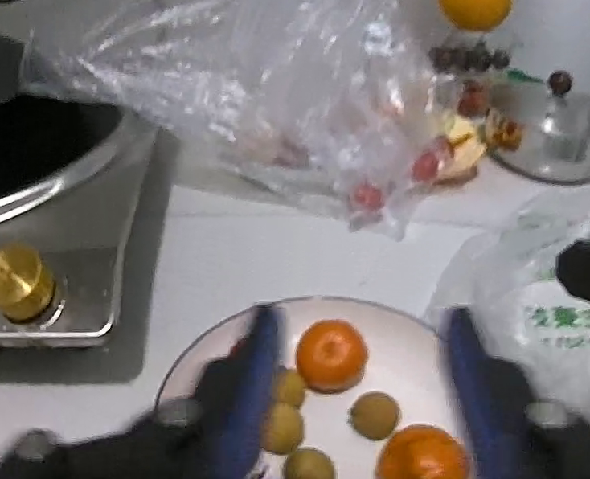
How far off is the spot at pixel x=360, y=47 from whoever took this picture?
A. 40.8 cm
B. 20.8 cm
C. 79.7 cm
A.
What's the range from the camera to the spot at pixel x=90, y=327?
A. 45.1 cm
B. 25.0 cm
B.
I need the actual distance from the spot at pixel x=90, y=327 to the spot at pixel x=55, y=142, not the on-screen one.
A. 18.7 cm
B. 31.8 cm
A.
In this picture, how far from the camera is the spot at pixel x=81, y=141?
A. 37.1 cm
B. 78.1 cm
A.
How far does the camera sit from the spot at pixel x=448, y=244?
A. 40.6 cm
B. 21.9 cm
A.
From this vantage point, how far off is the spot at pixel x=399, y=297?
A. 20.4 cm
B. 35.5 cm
B.
